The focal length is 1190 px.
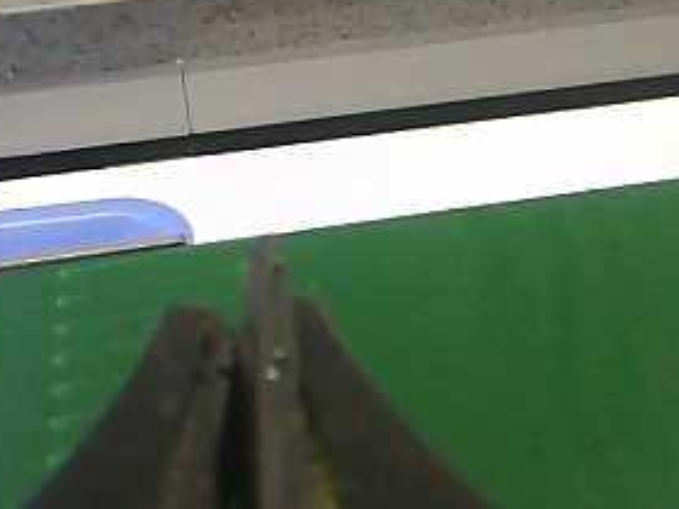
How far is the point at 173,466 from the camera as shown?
0.283ft

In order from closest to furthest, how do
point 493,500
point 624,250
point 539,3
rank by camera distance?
point 493,500, point 624,250, point 539,3

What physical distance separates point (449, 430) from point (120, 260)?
14.3 cm

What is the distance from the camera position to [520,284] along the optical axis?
41.3 cm

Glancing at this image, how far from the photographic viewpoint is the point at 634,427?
35.8 cm

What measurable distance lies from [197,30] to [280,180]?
0.284 ft

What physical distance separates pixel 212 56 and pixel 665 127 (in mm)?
233

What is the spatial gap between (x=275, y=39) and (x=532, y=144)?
0.463 feet

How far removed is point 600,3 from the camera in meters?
0.606

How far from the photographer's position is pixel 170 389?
0.098 meters

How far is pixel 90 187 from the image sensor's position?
1.975 ft

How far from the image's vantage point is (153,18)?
0.573m

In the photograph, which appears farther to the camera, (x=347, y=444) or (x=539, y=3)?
(x=539, y=3)

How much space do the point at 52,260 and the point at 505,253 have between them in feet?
0.538

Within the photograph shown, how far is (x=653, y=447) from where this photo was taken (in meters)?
0.351

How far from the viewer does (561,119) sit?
62.9 cm

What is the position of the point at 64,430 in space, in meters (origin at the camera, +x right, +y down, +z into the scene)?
(-0.084, 0.054, 0.368)

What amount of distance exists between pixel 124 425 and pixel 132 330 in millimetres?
317

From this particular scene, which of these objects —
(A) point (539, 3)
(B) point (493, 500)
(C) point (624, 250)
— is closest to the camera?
(B) point (493, 500)

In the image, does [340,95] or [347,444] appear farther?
[340,95]

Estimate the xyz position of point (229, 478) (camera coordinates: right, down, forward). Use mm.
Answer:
(-9, 19, 104)

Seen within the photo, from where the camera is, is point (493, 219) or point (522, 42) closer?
point (493, 219)

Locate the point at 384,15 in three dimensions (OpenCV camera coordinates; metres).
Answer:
(0.023, -0.120, 0.594)
